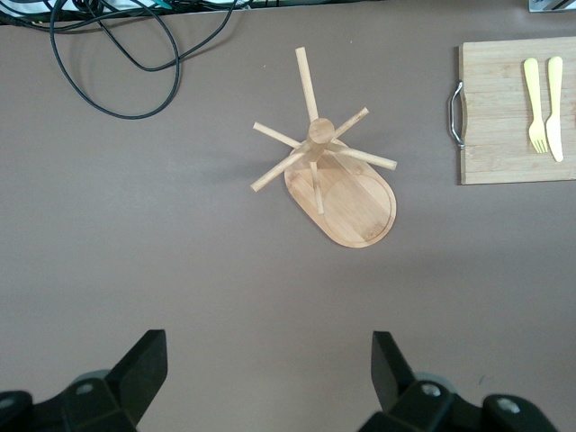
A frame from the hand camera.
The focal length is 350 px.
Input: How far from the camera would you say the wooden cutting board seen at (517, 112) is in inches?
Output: 23.2 inches.
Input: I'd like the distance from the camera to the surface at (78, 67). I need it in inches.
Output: 24.0 inches.
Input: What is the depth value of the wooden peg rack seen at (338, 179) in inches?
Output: 23.9 inches.
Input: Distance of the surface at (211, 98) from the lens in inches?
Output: 24.1 inches.
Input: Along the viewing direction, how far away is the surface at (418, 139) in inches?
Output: 24.1 inches.
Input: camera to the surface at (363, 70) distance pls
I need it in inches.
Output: 23.9 inches.
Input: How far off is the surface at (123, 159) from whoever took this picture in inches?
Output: 24.4 inches.
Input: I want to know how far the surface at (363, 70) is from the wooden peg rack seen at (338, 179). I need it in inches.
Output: 7.7 inches.
